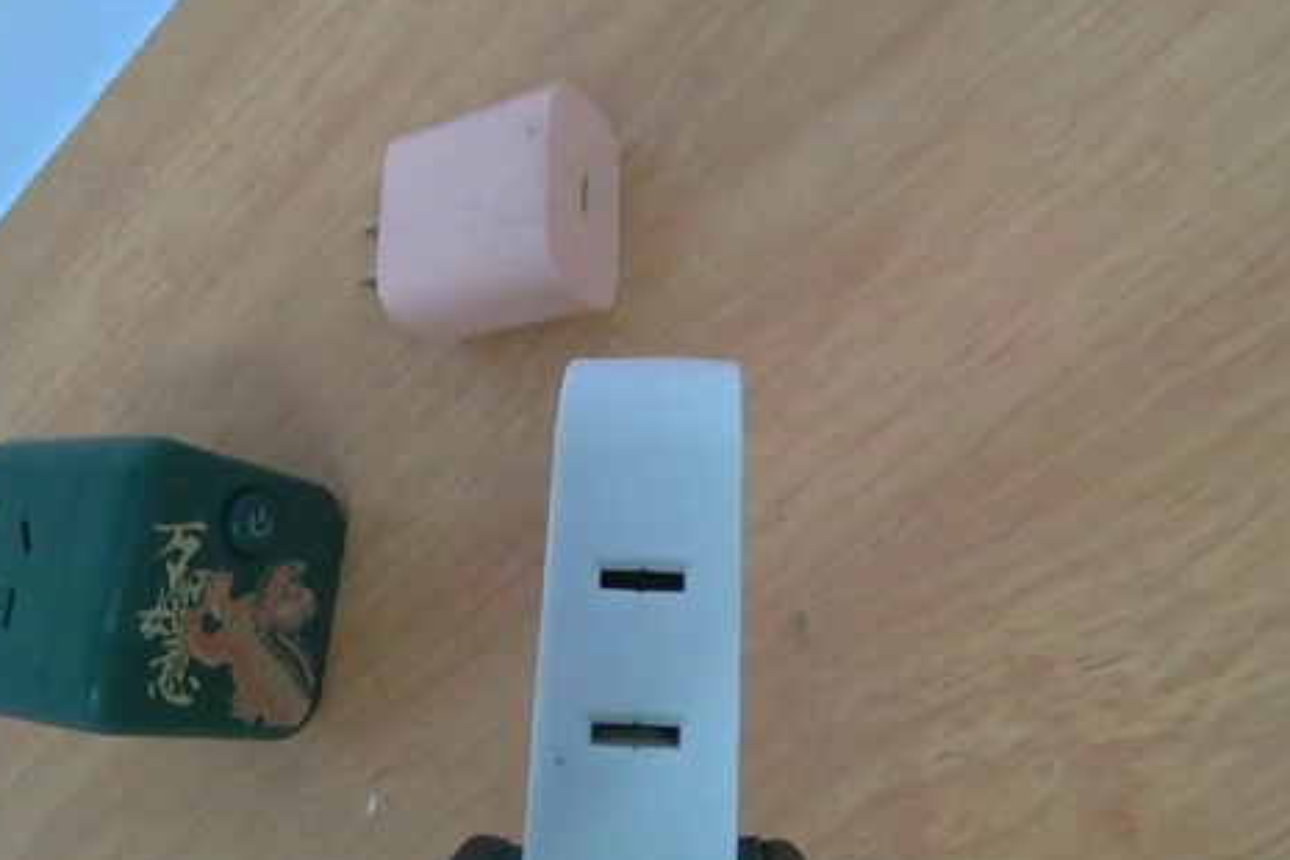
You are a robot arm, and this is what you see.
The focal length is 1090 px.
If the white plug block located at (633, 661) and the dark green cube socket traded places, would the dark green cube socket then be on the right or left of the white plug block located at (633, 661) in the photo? right
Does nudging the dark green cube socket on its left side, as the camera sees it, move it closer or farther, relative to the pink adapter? closer
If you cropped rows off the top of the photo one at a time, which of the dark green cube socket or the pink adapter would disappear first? the pink adapter
